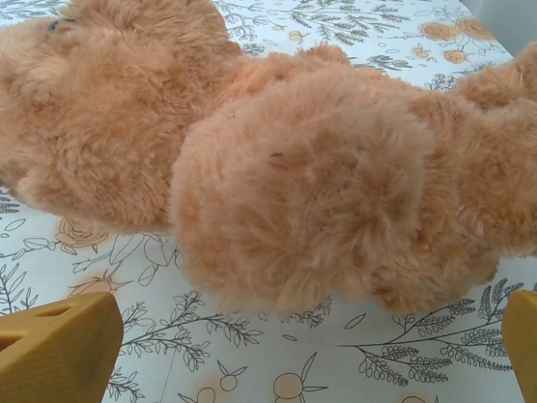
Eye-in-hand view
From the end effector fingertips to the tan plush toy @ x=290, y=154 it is 50 millimetres.
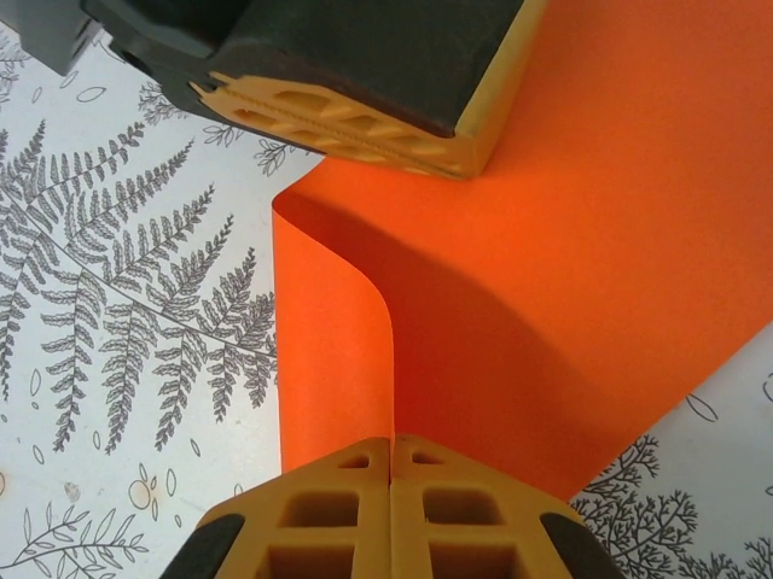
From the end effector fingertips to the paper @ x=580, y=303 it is 51 millimetres.
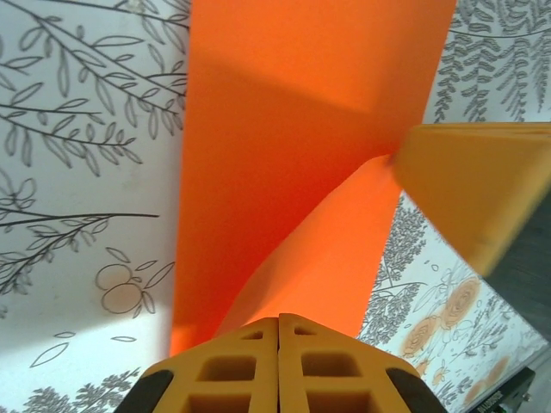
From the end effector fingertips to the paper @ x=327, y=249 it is 44 millimetres.
